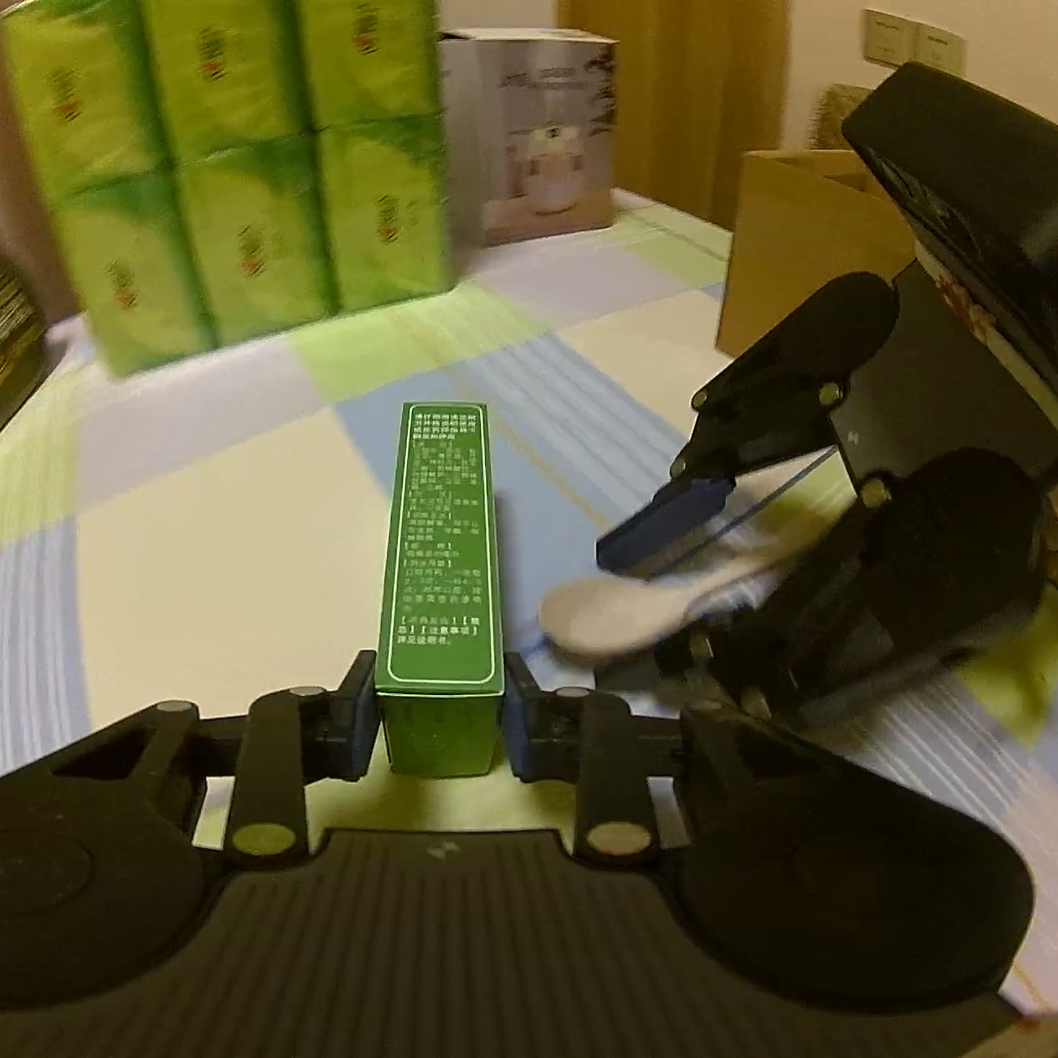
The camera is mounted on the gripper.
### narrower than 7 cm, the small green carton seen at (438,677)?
Yep

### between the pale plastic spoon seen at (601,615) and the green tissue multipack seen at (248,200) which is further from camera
The green tissue multipack, I'd say.

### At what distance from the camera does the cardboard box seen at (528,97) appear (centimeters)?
About 38.1 cm from the camera.

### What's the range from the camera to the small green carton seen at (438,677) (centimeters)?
Estimated at 13.3 cm.

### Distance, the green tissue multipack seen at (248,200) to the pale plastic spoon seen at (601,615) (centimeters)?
Just about 29.7 cm.

